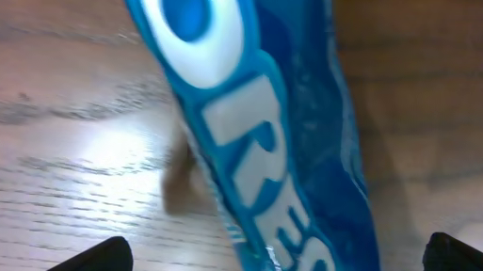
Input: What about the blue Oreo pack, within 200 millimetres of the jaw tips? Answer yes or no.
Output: Yes
